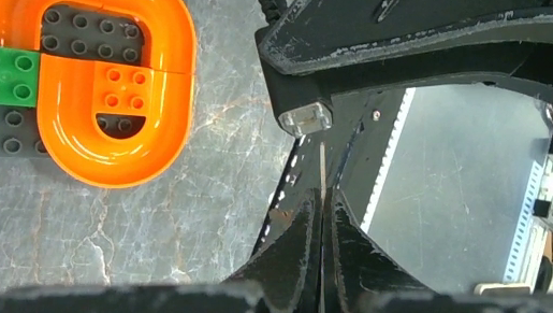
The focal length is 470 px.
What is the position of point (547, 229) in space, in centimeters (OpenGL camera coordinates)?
(47.0, -12.8, -76.3)

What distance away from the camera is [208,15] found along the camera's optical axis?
14.49 inches

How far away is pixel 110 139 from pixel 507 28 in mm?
251

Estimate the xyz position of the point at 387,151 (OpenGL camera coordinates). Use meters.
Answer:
(0.122, 0.006, -0.502)

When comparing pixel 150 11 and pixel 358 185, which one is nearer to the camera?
pixel 150 11

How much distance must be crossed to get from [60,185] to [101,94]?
0.07 metres

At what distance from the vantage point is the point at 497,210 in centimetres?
66.3

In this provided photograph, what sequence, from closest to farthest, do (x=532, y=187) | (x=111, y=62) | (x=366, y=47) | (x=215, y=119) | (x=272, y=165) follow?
1. (x=366, y=47)
2. (x=111, y=62)
3. (x=215, y=119)
4. (x=272, y=165)
5. (x=532, y=187)

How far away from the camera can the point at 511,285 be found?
0.70 meters

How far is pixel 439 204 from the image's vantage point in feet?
1.88

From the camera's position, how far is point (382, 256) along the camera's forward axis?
8.8cm

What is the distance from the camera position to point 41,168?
31.3 cm

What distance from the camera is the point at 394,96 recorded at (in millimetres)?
501

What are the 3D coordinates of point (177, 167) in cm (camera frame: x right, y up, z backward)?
(-7.4, -0.8, -36.7)

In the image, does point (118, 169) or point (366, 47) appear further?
point (118, 169)

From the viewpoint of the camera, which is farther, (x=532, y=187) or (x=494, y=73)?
(x=532, y=187)

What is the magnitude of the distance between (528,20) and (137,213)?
299 mm

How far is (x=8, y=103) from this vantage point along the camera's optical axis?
273 millimetres

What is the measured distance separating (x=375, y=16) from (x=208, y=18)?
0.25m

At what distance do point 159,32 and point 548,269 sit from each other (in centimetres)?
96.3

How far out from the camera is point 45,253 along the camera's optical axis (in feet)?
1.05

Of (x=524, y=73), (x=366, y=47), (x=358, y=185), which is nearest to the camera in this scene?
(x=366, y=47)

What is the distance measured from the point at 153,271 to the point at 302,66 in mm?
270
